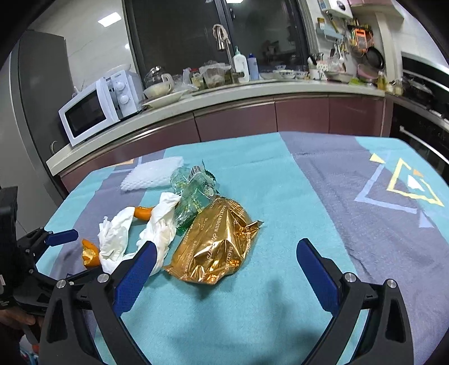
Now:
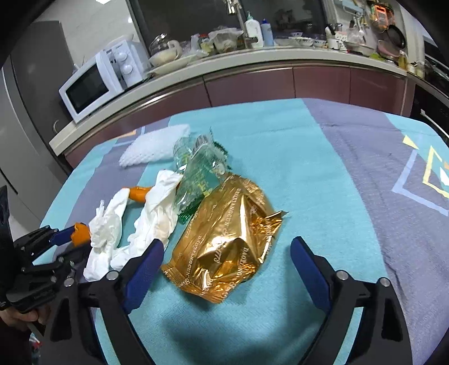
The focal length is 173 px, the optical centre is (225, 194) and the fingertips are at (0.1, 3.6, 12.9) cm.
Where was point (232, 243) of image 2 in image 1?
[221, 243]
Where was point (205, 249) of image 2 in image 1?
[200, 250]
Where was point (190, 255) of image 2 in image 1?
[188, 255]
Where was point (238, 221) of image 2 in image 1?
[224, 228]
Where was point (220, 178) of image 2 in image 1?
[210, 199]
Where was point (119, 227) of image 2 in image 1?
[126, 238]
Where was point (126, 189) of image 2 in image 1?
[132, 207]
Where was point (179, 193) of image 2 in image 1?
[177, 212]
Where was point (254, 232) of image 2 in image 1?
[237, 237]
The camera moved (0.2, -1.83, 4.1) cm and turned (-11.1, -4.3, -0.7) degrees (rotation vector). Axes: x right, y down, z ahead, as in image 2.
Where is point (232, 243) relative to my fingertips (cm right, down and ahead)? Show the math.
In image 1: (221, 243)
Lens distortion: small
Corrected for the turn = (221, 243) rotated by (11.1, 4.3, 0.7) degrees = (234, 208)
Shift in y = 208 - 243 = -35 px
Pixels from centre = 208 - 194 = 14 px
Depth = (focal length * move down - pixels from centre * move ahead) / shift = (173 * (-1.83) - 14 * 4.1) / (-35) = (-316.59 - 57.4) / (-35) = -373.99 / (-35) = 10.7 cm
Right of the camera = (x - centre x) * depth / focal length = (232 - 225) * 10.7 / 173 = 0.4 cm
Down from the camera = (y - centre y) * depth / focal length = (243 - 194) * 10.7 / 173 = 3.0 cm
Offset = (right, down, depth) - fingertips = (0.4, 3.0, 10.7) - (0.1, 3.6, 12.9) = (0.3, -0.6, -2.2) cm
Between the fingers? maybe
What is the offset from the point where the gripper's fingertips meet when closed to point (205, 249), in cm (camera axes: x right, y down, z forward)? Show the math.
In image 1: (200, 250)
Lens distortion: small
Corrected for the turn = (200, 250) rotated by (11.1, 4.3, 0.7) degrees = (213, 214)
Shift in y = 214 - 249 = -35 px
Pixels from centre = 214 - 194 = 20 px
Depth = (focal length * move down - pixels from centre * move ahead) / shift = (173 * (-1.83) - 20 * 4.1) / (-35) = (-316.59 - 82) / (-35) = -398.59 / (-35) = 11.4 cm
Right of the camera ≈ -1.4 cm
Down from the camera ≈ 3.8 cm
Offset = (right, down, depth) - fingertips = (-1.4, 3.8, 11.4) - (0.1, 3.6, 12.9) = (-1.5, 0.2, -1.5) cm
Between the fingers? yes
